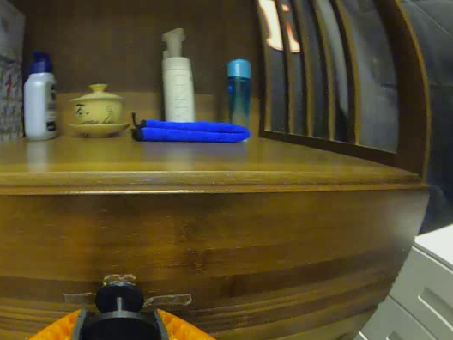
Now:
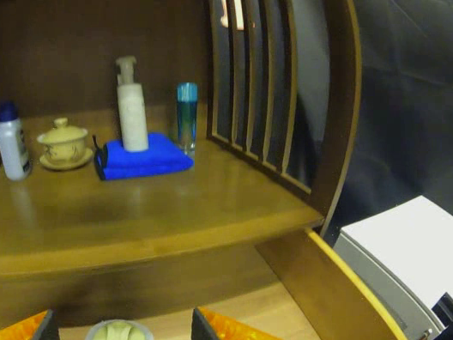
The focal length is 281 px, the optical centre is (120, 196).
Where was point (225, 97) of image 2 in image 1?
[277, 86]
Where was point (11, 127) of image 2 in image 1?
[42, 78]
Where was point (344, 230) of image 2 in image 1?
[415, 240]
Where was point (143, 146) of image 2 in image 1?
[189, 120]
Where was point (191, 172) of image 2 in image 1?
[245, 146]
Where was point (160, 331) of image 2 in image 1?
out of view
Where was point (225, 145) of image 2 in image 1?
[281, 136]
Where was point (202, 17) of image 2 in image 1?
[250, 12]
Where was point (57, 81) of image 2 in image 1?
[101, 57]
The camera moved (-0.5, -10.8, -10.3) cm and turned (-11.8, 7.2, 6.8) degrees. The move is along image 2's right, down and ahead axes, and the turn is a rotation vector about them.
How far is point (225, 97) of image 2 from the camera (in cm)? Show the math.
In image 1: (277, 86)
Lens distortion: too large to triangulate
Estimated depth ~ 46.3 cm
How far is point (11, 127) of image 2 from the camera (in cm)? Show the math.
In image 1: (42, 78)
Lens distortion: too large to triangulate
Estimated depth ~ 37.0 cm
